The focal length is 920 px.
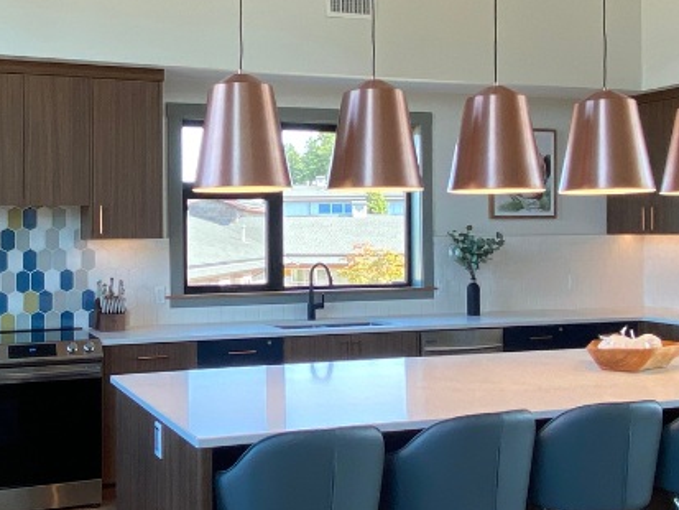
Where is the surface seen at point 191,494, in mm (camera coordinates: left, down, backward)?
(445, 707, -2766)

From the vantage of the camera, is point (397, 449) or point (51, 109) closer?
point (397, 449)

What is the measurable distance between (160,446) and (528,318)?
378 cm

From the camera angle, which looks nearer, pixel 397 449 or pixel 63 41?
pixel 397 449

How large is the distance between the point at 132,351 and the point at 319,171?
6.18 feet

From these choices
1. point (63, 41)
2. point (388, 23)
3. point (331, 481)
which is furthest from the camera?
point (388, 23)

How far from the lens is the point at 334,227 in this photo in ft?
20.4

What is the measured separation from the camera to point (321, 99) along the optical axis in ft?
20.0

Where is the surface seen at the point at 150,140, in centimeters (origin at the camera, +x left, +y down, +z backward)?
(108, -65, -513)

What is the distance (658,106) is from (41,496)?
191 inches

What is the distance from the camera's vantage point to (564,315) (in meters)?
6.56

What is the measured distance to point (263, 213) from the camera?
5960 millimetres

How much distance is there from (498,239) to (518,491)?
3.66m

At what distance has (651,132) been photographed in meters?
6.76

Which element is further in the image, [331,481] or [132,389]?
[132,389]

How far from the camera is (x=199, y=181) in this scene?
270 centimetres

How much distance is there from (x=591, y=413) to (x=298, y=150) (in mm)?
3394

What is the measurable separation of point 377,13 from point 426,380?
293 cm

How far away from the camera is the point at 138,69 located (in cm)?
508

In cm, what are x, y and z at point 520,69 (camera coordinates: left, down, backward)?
(-119, -123, -619)

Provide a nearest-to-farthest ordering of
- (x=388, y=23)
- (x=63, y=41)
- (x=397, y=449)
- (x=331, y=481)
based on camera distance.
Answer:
(x=331, y=481) → (x=397, y=449) → (x=63, y=41) → (x=388, y=23)

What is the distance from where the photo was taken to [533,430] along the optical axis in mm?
2950

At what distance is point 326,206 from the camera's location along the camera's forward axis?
6.17 meters
